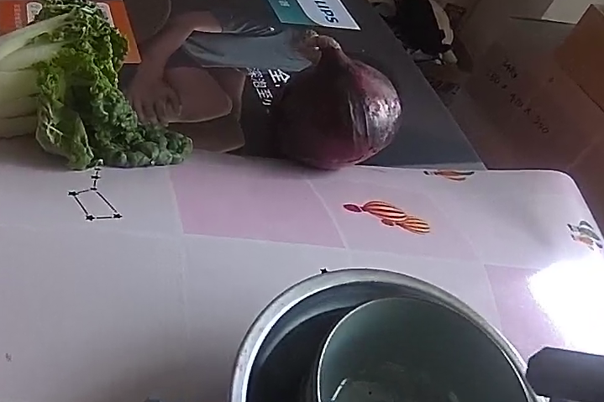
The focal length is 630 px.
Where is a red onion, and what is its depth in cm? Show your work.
Pixel: (339, 114)
Edge pixels: (284, 86), (392, 141)
Size in the image = √((392 − 284)² + (141 − 86)²) = 121 px
True size ≈ 9.1 cm
Depth = focal length × true size / size in the image = 630 × 9.1 / 121 = 47.4 cm
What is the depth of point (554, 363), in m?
0.217
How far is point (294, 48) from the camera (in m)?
0.599
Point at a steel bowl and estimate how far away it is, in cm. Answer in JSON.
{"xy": [250, 367], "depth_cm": 26.0}
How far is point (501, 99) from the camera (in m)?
1.013
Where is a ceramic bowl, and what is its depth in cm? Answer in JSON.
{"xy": [423, 357], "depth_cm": 30.5}
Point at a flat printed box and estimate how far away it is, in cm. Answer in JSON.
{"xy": [186, 5], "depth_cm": 58.7}
